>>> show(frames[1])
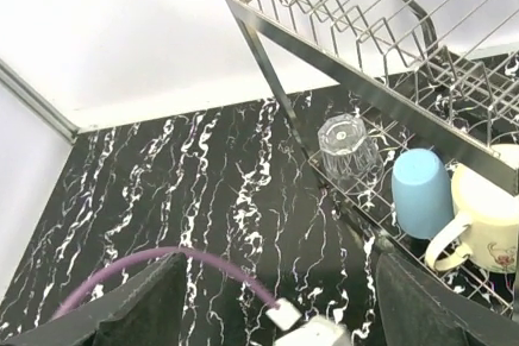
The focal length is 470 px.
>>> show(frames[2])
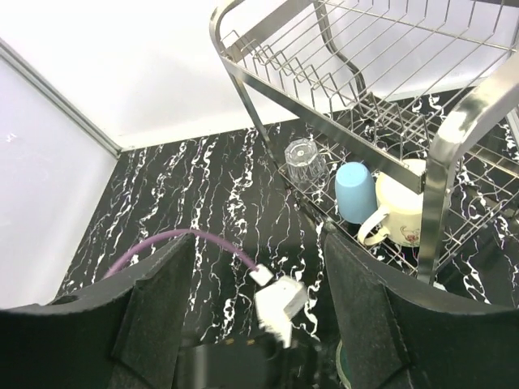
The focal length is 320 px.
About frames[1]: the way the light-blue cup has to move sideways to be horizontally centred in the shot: left.
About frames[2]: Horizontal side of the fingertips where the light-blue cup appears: right
